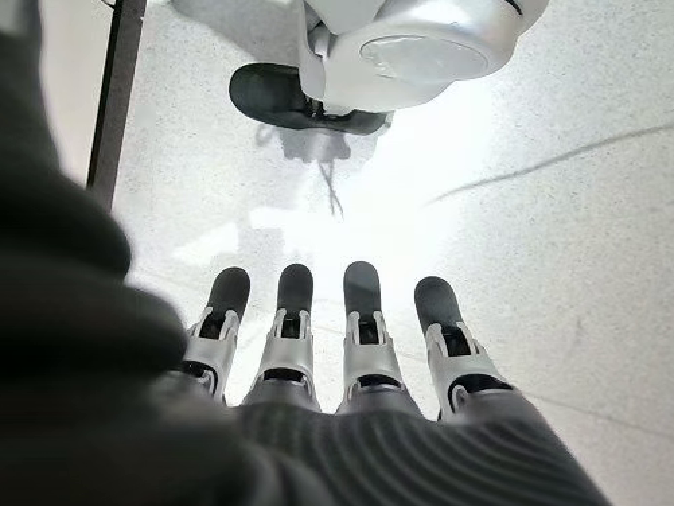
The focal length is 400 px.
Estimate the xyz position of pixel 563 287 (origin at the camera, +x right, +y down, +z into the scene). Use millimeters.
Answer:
(273, 43, 518)

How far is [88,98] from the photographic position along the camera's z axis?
37.7 centimetres

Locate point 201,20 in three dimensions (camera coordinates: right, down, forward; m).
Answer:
(-0.161, -0.273, 0.475)

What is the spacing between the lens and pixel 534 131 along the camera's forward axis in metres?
0.494

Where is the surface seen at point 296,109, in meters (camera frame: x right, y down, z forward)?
(-0.047, -0.159, 0.454)

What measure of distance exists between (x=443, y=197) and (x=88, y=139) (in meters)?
0.403

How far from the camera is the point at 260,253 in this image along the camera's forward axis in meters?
0.521

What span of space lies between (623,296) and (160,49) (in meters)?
0.631

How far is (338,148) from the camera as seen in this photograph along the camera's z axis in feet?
1.652

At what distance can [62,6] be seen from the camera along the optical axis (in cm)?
32.3

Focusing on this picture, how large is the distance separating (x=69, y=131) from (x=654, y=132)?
0.615 m

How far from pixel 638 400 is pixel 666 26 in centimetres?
43.1

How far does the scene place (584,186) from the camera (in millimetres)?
499

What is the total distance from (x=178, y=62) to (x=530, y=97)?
412 mm

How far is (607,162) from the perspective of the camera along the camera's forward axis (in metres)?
0.494

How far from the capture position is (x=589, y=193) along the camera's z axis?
500mm

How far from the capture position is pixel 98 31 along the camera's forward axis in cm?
37.0

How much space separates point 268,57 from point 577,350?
52.4cm
